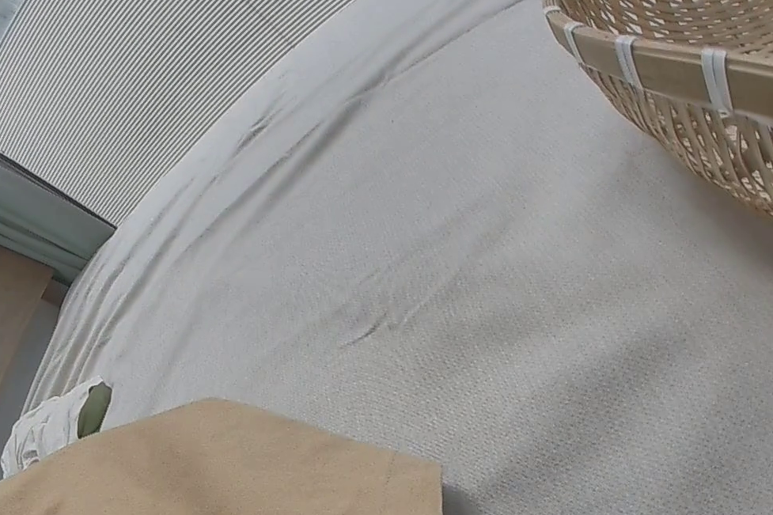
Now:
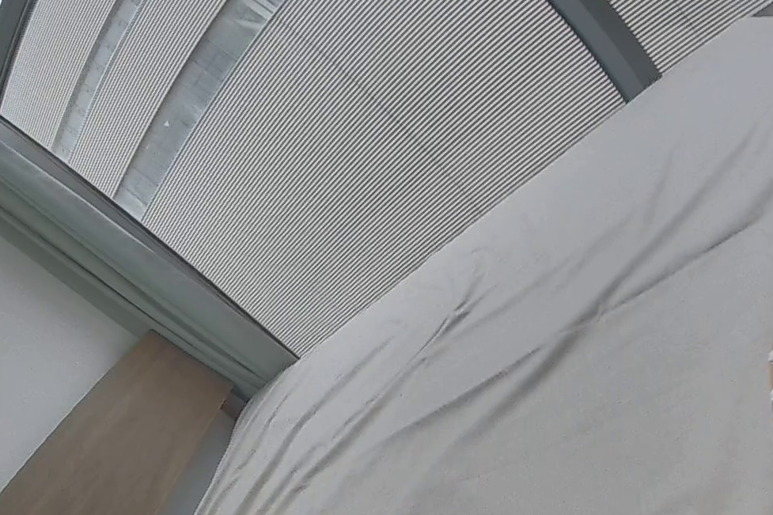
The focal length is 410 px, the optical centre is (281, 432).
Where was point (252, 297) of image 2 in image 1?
[59, 169]
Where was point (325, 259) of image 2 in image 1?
[132, 114]
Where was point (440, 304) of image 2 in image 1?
[241, 129]
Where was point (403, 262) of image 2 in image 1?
[218, 108]
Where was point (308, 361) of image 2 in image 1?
[123, 227]
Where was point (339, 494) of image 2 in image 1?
[134, 334]
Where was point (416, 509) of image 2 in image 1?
[195, 316]
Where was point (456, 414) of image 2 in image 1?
[238, 212]
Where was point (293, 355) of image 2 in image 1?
[112, 227]
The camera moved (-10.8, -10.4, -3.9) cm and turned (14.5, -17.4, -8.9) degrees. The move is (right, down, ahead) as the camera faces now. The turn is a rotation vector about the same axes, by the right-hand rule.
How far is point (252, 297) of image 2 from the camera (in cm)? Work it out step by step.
In image 1: (59, 169)
Lens distortion: too large to triangulate
Depth by eye ≈ 141.6 cm
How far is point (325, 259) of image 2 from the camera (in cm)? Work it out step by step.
In image 1: (132, 114)
Lens distortion: too large to triangulate
Depth by eye ≈ 124.6 cm
